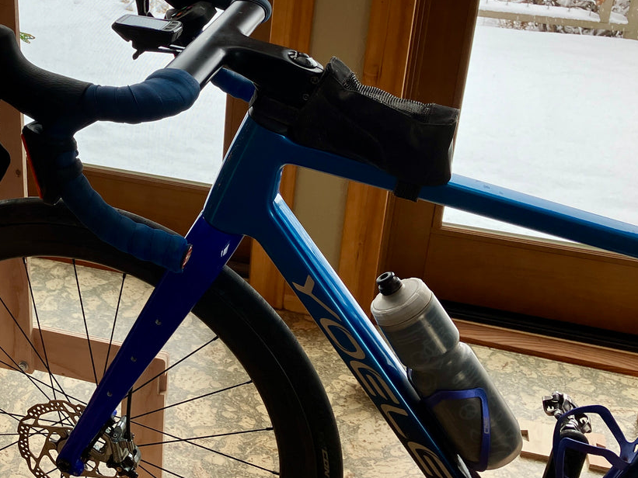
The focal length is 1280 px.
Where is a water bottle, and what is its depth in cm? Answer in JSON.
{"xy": [446, 372], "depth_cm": 153.2}
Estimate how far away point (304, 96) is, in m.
1.43
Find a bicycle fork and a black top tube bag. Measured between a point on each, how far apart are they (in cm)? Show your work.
Bicycle fork: at (148, 337), depth ≈ 158.7 cm
Black top tube bag: at (377, 129), depth ≈ 140.4 cm
Offset across the image ≈ 35.3 cm
Depth offset = 158.7 − 140.4 = 18.3 cm
Distance = √(offset across the image² + depth offset²) = √(35.3² + 18.3²) = 39.8 cm
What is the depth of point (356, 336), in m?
1.54
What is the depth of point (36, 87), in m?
1.31
